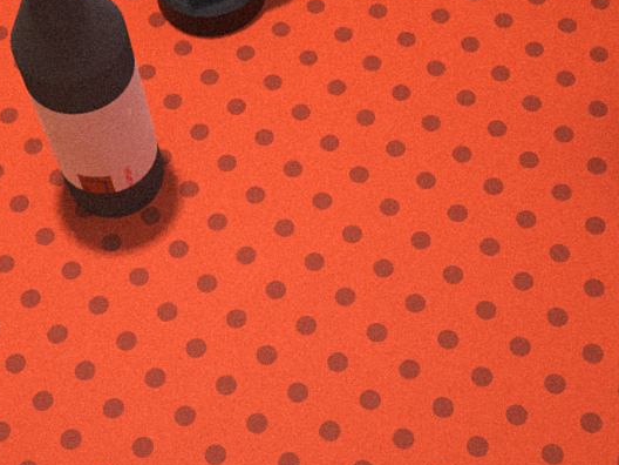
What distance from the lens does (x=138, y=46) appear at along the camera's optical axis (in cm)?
104.9

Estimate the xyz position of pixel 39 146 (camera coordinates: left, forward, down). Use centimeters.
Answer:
(21.4, 100.9, -6.8)

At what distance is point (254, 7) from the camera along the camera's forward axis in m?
1.044

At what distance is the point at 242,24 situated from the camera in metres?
1.046

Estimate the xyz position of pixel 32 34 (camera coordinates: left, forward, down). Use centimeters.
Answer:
(17.3, 79.4, -12.3)

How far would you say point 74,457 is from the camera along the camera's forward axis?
0.894 m

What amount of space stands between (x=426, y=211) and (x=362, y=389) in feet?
0.495

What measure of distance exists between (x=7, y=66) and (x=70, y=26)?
0.276 metres

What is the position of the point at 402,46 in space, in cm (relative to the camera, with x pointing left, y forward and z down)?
(-7.6, 104.2, -15.2)

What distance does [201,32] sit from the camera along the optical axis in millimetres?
1042

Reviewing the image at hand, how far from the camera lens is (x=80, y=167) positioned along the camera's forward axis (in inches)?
35.86

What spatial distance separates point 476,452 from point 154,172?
31.6 cm

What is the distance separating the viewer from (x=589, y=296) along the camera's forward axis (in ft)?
3.076

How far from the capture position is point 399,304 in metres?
0.939

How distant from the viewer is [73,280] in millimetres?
956
